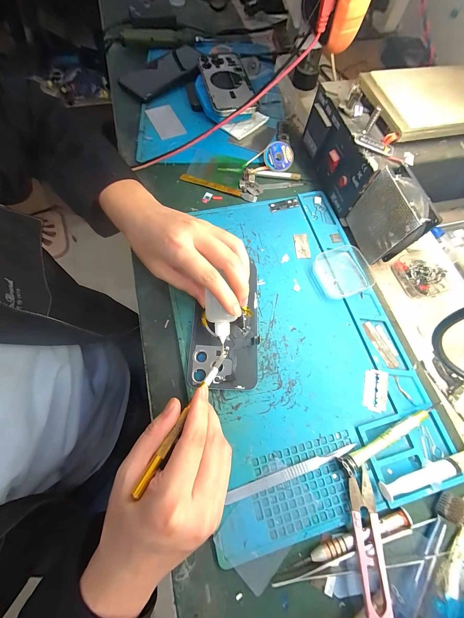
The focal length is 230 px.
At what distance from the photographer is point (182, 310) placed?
271 mm

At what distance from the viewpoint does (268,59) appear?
0.453 m

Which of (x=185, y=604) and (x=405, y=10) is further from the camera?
(x=405, y=10)

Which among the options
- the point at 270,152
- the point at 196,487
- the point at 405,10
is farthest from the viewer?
the point at 405,10

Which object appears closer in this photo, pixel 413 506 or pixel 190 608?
pixel 190 608

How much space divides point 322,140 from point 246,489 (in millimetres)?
431

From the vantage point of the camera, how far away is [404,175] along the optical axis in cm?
24.9

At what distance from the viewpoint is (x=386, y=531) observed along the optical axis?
7.82 inches

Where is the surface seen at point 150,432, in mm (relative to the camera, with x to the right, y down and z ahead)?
(-67, 102, 187)

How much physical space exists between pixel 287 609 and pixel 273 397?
162mm

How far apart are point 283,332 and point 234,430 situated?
119 mm

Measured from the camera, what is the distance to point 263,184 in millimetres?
353

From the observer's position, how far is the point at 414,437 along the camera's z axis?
231 millimetres

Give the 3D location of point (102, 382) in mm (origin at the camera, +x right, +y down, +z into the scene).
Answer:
(-197, 112, 346)

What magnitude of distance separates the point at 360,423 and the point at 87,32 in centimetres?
129.3

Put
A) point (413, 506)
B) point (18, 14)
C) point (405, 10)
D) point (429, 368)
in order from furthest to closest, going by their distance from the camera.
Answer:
1. point (18, 14)
2. point (405, 10)
3. point (429, 368)
4. point (413, 506)

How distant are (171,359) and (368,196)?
0.992ft

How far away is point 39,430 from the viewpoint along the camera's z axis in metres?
0.239

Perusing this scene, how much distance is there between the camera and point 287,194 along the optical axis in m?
0.345

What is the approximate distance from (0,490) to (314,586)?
28.8cm

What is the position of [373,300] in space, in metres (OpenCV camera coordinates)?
(0.176, -0.010, 0.283)

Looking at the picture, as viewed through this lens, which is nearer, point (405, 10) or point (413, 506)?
point (413, 506)

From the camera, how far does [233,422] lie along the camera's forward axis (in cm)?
23.1
